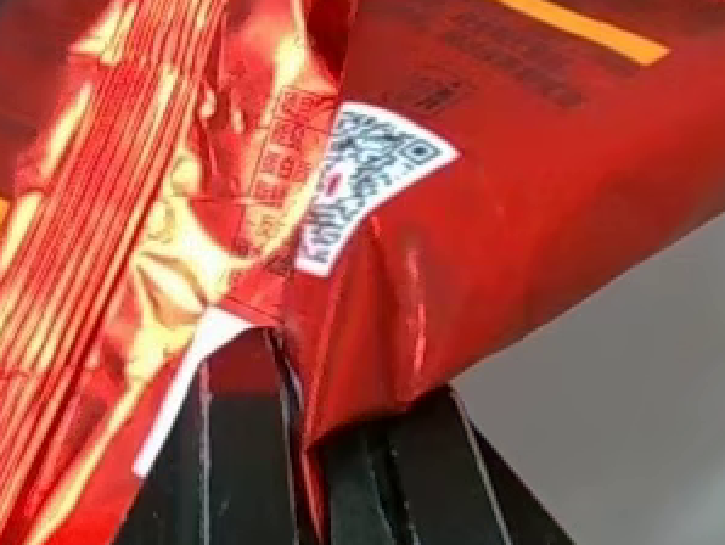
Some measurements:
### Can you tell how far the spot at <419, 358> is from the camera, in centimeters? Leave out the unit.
7.6

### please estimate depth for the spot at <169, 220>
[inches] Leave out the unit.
4.3

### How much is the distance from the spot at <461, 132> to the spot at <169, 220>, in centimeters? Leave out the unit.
3.6

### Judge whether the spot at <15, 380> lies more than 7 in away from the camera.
no

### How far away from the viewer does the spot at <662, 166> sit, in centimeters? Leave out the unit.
9.3

